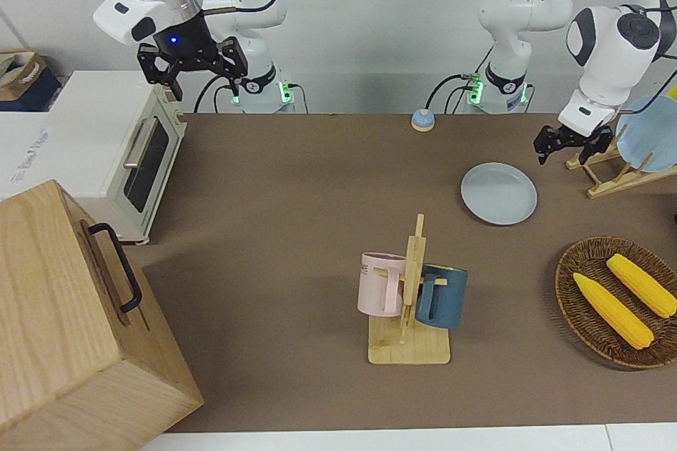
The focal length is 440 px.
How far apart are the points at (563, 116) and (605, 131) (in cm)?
16.4
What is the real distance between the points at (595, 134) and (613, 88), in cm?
12.9
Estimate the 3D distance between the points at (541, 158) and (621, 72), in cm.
27.1
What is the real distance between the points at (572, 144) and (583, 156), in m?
0.070
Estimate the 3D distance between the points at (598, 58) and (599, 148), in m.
0.255
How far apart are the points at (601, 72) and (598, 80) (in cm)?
1.7
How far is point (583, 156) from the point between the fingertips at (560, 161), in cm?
4.8
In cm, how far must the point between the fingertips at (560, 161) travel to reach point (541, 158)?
5.6
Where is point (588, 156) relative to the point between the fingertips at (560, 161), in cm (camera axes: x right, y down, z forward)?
4.9, -1.0, -2.9
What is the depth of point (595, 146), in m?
0.935
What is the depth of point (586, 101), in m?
0.787
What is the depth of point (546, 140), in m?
0.894
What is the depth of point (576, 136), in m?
0.858
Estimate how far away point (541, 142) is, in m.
0.905
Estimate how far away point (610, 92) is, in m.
0.753
